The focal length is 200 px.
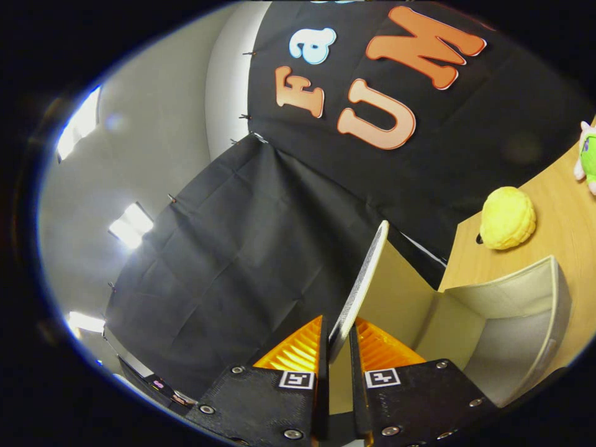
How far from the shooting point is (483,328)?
0.664 ft

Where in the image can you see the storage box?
(511, 323)

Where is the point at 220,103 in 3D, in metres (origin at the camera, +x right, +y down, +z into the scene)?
(-0.732, -1.165, 1.361)

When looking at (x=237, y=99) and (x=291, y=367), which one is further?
(x=237, y=99)

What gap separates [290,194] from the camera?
3.477 feet

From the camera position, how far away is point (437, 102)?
0.41 m

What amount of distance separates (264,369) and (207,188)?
1239mm

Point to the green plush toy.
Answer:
(595, 159)

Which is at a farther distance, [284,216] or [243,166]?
[243,166]

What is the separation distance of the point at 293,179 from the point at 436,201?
759mm

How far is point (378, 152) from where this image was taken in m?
0.77

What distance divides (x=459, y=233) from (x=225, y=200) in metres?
1.15

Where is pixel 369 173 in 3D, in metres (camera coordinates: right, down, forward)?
(0.331, -0.279, 0.904)

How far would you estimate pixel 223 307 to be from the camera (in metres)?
0.82

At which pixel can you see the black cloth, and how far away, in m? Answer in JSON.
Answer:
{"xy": [243, 261], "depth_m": 0.935}

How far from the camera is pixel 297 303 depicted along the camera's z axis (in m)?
0.82

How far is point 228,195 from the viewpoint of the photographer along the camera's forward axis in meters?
1.11

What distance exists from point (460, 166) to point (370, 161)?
407 millimetres

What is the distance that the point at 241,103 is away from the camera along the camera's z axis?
1.18 meters

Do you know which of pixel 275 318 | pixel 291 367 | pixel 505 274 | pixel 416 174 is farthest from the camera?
pixel 275 318
